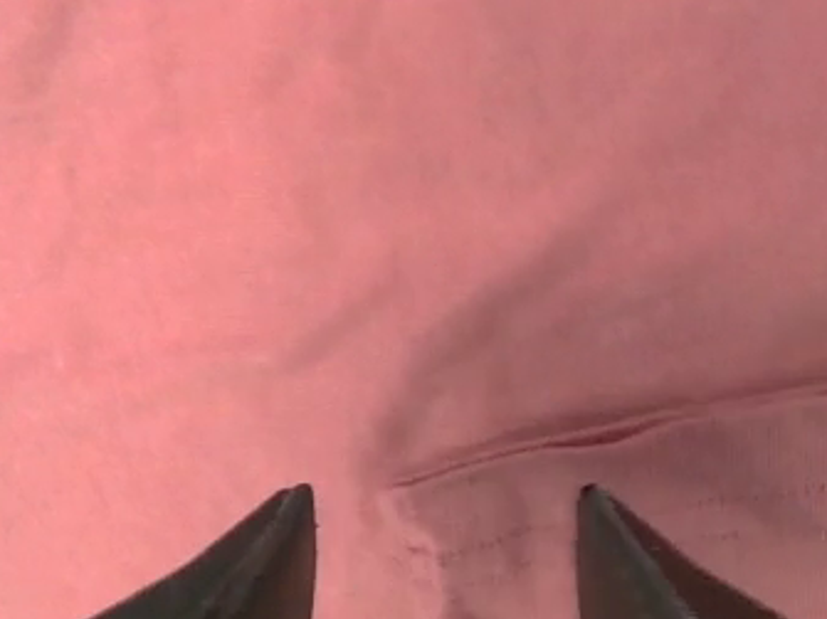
right of the claw: the salmon-red cloth t-shirt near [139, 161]? Answer in JSON. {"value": false}
What's the depth to the salmon-red cloth t-shirt? Report lengths in centimeters. Answer in JSON. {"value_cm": 18.4}
